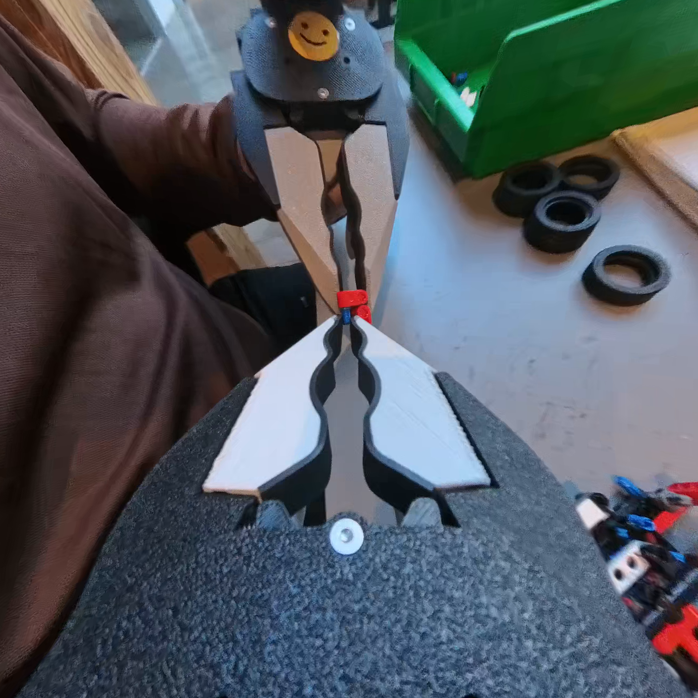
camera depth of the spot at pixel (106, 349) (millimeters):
186
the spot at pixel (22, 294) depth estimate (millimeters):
155
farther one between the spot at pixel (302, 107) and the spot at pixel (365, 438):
spot at pixel (302, 107)
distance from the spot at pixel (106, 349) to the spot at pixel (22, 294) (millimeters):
47
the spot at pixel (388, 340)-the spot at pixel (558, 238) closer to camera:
spot at pixel (388, 340)
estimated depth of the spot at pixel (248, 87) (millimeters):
148
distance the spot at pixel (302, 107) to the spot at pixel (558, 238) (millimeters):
192
